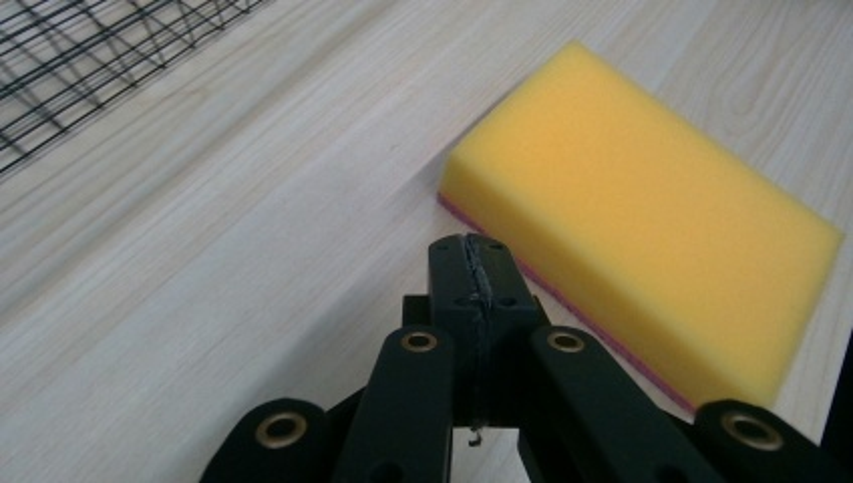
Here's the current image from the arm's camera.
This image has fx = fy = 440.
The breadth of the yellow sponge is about 7 cm.
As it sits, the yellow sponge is 3 cm tall.
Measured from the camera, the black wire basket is 16 cm away.
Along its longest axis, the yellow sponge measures 11 cm.
